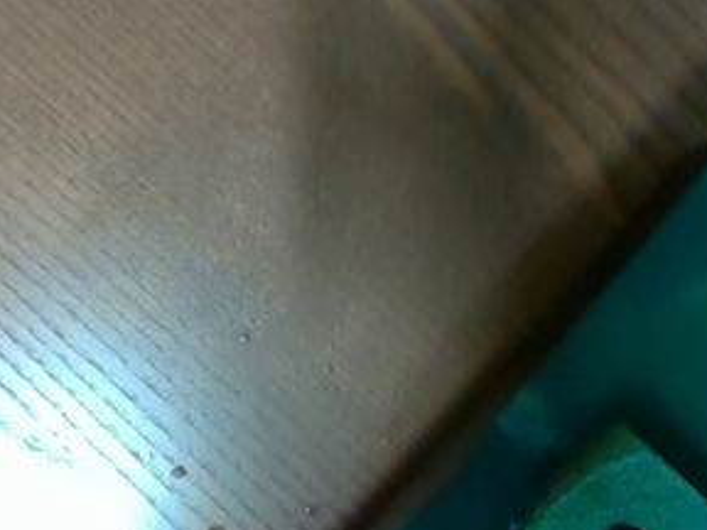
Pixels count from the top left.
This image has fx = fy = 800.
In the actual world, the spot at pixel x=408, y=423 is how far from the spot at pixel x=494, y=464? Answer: 0.033 m
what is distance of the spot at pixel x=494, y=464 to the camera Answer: 0.278 m
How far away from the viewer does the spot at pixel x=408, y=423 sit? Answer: 0.275 m
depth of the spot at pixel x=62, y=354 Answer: 0.258 m
